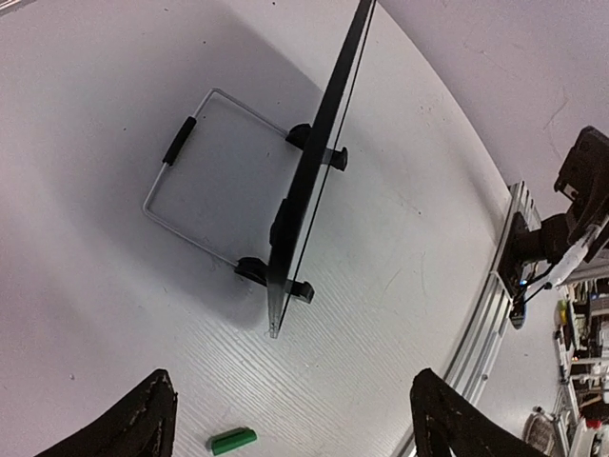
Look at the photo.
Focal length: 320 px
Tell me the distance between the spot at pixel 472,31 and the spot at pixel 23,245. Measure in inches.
30.6 inches
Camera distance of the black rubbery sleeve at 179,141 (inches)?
11.1 inches
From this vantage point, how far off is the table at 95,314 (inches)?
8.5 inches
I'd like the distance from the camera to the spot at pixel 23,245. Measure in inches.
7.8 inches
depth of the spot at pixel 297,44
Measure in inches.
15.9 inches
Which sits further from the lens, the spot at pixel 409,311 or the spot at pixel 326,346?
the spot at pixel 409,311
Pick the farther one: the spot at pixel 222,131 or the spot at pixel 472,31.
the spot at pixel 472,31
